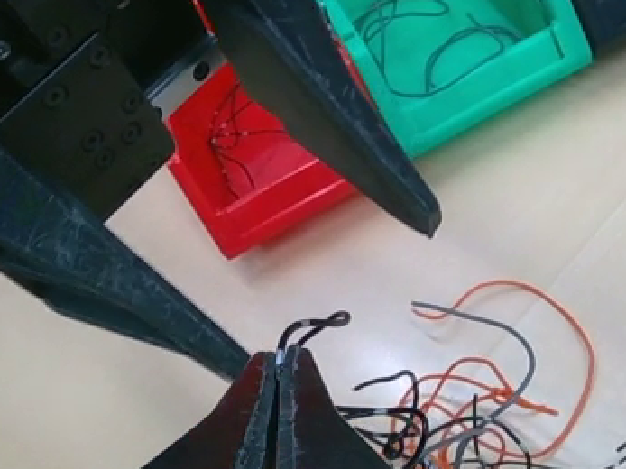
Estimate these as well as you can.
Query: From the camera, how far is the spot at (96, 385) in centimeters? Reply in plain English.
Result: 44.8 cm from the camera.
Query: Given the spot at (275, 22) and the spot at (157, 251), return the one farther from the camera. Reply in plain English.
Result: The spot at (157, 251) is farther.
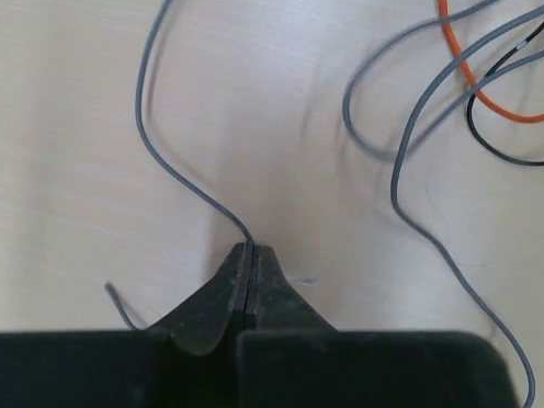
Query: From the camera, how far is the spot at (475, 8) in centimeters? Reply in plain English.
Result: 12.7 cm from the camera.
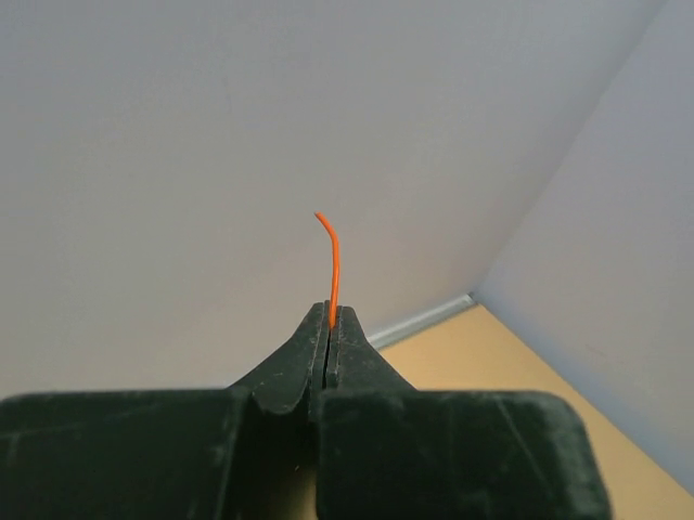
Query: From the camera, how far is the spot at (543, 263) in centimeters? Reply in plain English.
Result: 87.8 cm from the camera.
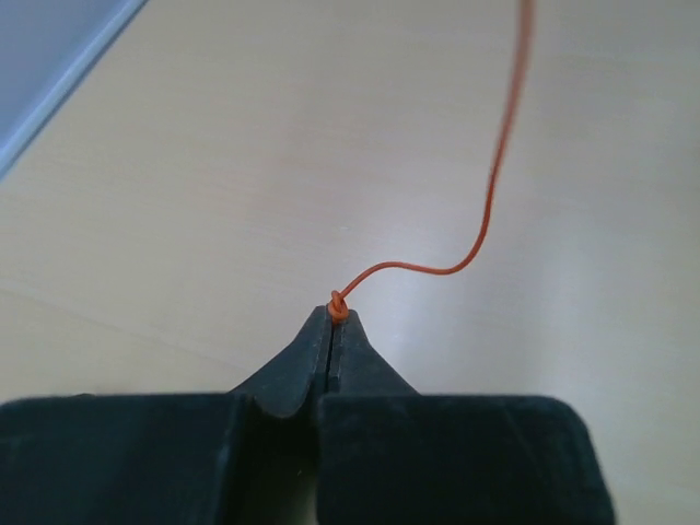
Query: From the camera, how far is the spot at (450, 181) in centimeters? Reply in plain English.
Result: 38.4 cm from the camera.
